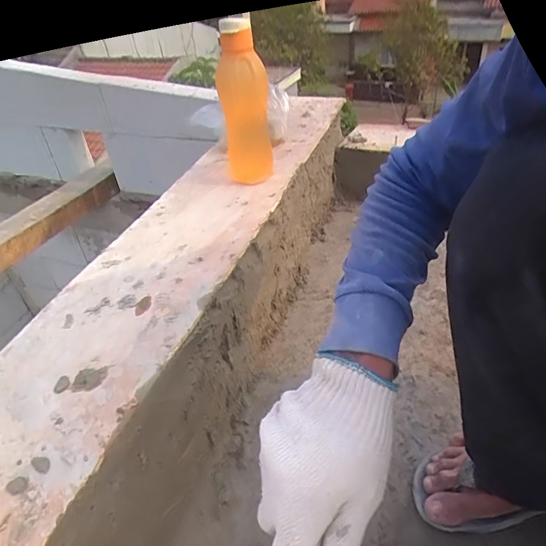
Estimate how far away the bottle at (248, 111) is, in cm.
74.2
